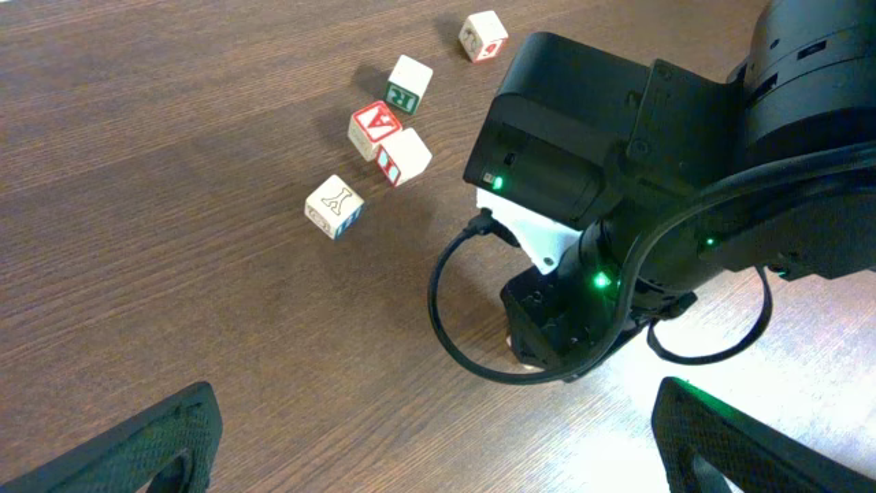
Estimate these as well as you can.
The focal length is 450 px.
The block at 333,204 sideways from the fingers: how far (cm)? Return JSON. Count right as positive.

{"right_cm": -7.5}

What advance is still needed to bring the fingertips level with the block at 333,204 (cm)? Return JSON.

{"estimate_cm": 22.8}

